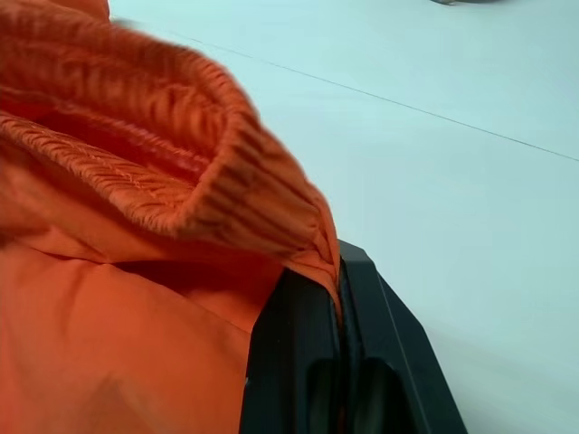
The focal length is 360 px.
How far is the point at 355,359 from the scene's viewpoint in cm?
6.0

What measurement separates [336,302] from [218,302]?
1.70 inches

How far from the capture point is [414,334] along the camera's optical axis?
0.205ft

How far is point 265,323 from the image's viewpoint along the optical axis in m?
0.06

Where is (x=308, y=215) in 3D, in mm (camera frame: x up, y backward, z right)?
(0, -68, 4)

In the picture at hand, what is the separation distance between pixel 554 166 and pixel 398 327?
0.781 feet

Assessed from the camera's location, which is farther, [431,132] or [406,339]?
[431,132]

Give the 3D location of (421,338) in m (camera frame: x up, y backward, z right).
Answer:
(-0.021, -0.062, 0.024)

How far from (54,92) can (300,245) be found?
6.5 centimetres

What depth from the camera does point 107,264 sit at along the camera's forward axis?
110 mm

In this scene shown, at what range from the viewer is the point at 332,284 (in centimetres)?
6.7

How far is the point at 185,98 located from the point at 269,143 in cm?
2.4

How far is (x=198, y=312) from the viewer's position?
9.7 centimetres

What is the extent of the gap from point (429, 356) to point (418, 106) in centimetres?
25.1

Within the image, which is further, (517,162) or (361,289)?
(517,162)

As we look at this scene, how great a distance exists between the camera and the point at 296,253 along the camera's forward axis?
7.0 cm

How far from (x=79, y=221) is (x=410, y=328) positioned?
0.10 m

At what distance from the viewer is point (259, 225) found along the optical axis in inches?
2.54

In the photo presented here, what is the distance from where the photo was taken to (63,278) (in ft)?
0.36

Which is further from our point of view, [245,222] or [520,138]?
[520,138]

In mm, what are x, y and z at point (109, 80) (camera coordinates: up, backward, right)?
(29, -75, -37)
